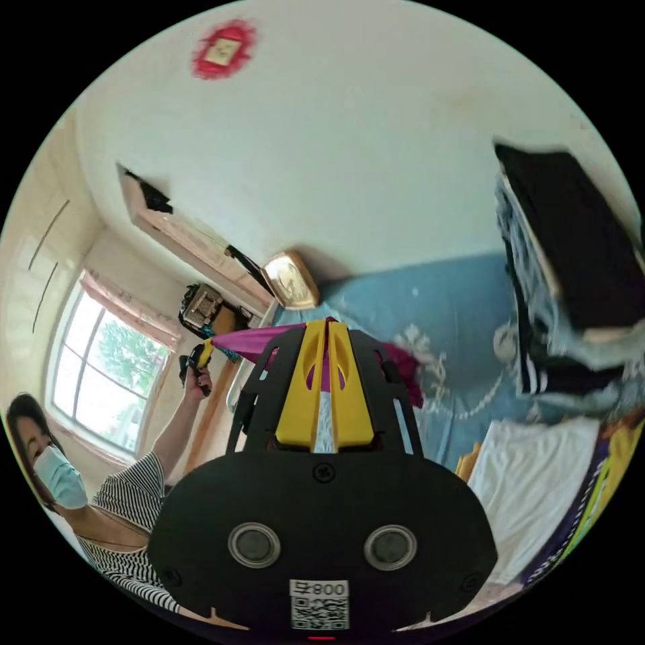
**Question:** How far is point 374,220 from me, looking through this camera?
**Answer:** roughly 672 millimeters

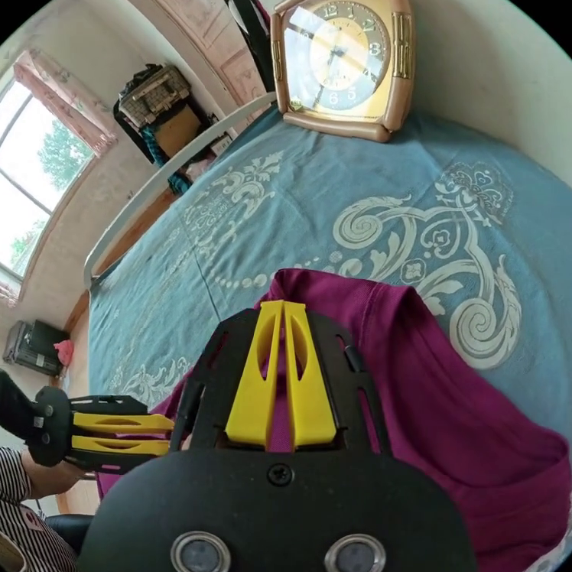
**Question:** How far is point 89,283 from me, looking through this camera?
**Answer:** roughly 566 millimeters

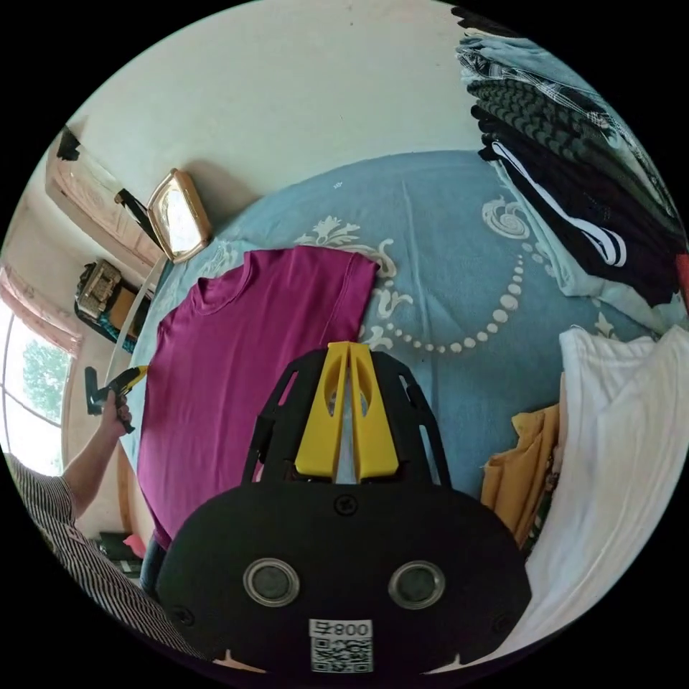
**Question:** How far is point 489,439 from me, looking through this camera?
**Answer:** roughly 139 millimeters

